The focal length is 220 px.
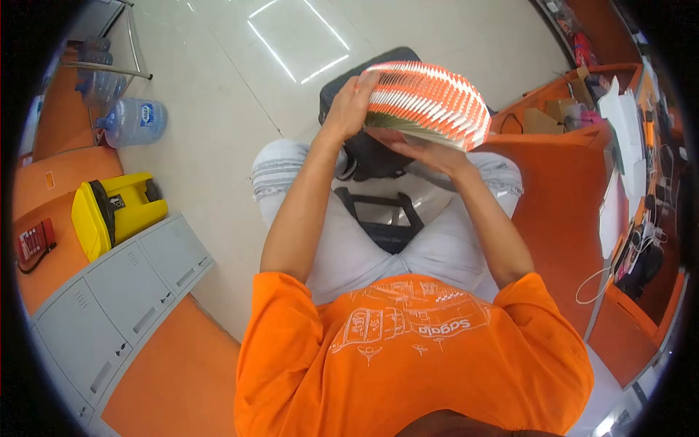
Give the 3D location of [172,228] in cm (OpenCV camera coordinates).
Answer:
(-102.7, 4.3, 95.3)

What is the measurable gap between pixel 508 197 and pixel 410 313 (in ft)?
1.132

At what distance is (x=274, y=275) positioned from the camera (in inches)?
11.16

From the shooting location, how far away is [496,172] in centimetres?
43.3

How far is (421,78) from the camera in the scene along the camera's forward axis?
0.248m

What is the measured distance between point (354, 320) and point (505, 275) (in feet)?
0.906

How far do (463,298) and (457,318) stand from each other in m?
0.055

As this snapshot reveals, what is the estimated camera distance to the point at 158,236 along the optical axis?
0.833 metres

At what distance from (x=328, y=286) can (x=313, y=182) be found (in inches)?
8.42

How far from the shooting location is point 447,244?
1.589ft

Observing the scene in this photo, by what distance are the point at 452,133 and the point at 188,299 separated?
1.655 metres

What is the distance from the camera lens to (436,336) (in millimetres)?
259

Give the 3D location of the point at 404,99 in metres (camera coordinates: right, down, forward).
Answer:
(0.068, -0.164, 0.264)

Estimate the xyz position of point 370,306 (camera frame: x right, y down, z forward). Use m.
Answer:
(0.027, 0.140, 0.349)

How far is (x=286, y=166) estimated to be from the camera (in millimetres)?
346

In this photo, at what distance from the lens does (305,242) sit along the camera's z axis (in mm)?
321

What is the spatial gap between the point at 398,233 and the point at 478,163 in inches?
11.22

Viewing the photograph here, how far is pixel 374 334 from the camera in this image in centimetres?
26.5
